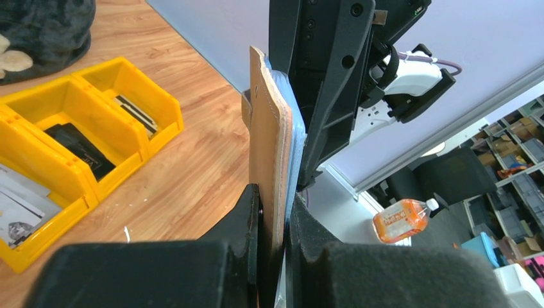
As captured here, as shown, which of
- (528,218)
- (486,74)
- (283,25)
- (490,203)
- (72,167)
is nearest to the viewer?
(283,25)

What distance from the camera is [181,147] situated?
606 millimetres

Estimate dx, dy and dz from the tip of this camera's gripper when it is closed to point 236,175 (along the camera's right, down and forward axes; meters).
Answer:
(-0.096, 0.026, 0.513)

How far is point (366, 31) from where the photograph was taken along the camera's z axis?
0.170 m

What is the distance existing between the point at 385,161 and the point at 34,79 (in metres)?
0.895

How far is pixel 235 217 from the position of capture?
0.318ft

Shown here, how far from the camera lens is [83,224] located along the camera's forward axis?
40.7cm

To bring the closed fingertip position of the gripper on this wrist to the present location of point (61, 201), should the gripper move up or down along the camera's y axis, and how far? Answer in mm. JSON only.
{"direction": "down", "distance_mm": 47}

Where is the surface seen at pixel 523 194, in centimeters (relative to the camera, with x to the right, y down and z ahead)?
(352.7, 53.3, 391.9)

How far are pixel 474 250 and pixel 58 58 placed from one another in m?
4.105

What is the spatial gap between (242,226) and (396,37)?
26.0cm

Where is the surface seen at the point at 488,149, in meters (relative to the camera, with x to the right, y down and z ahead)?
(3.825, -0.128, 4.950)

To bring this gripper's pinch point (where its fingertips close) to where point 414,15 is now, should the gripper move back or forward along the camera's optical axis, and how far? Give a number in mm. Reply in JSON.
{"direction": "forward", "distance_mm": 90}

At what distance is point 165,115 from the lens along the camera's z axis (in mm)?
580

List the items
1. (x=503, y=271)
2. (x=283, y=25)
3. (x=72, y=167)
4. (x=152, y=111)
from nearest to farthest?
(x=283, y=25)
(x=72, y=167)
(x=152, y=111)
(x=503, y=271)

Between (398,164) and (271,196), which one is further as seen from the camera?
(398,164)

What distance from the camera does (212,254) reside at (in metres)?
0.035

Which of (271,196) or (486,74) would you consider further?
(486,74)

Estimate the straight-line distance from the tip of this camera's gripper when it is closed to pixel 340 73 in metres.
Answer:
0.083

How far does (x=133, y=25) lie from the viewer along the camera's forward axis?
0.734 metres

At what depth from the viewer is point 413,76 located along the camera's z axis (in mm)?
398

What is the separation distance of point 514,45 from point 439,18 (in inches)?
7.10

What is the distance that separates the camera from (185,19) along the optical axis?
907 millimetres

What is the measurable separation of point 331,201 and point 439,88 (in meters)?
0.473

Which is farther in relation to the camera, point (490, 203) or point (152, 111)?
point (490, 203)

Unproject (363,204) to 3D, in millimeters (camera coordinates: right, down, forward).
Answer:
(300, 165, 961)

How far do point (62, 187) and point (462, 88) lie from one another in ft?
2.911
